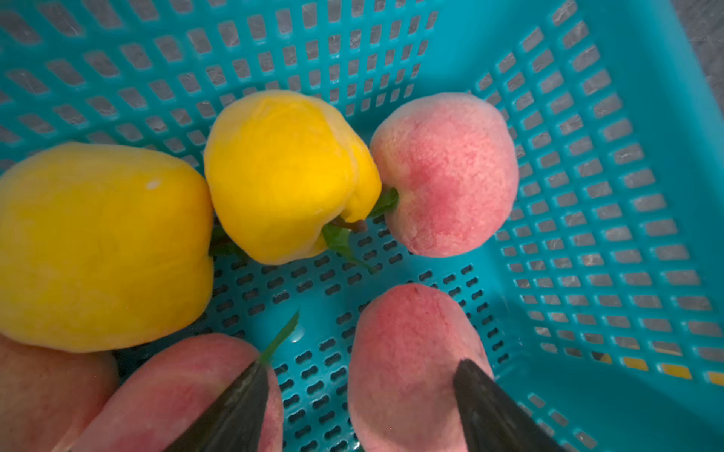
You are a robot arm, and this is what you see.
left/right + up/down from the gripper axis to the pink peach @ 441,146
34 mm to the right, 69 mm up

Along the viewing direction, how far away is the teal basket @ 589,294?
135 mm

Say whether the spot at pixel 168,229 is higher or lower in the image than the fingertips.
higher

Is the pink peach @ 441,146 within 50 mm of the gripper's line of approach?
no

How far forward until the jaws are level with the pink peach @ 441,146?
45 mm

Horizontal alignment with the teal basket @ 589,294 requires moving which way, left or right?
right

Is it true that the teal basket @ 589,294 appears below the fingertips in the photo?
no

